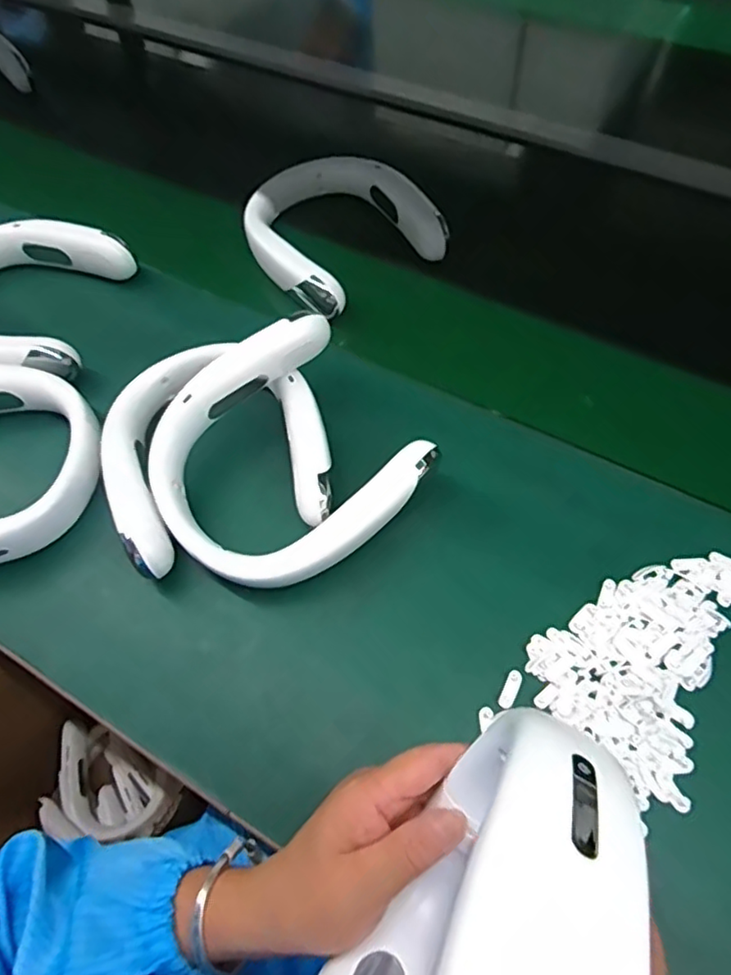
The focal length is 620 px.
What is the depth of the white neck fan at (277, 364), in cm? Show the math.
Opposite edges: (148, 483), (330, 325)
Physical span ≈ 19.8 cm
Span in pixels = √((330 − 148)² + (483 − 325)²) = 241 px
Depth = focal length × physical span ÷ span in pixels = 620 × 19.8 ÷ 241 = 50.9 cm
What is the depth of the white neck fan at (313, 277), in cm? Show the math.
Opposite edges: (261, 268), (417, 186)
Physical span ≈ 19.5 cm
Span in pixels = √((417 − 261)² + (268 − 186)²) = 176 px
Depth = focal length × physical span ÷ span in pixels = 620 × 19.5 ÷ 176 = 68.7 cm
